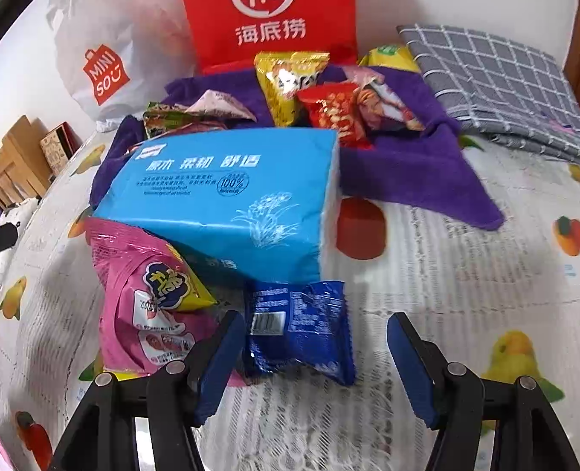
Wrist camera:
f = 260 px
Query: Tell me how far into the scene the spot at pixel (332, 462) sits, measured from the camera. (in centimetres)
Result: 9.0 centimetres.
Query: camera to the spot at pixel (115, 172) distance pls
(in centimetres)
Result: 21.5 centimetres.
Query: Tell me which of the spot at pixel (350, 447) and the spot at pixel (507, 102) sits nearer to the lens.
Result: The spot at pixel (350, 447).
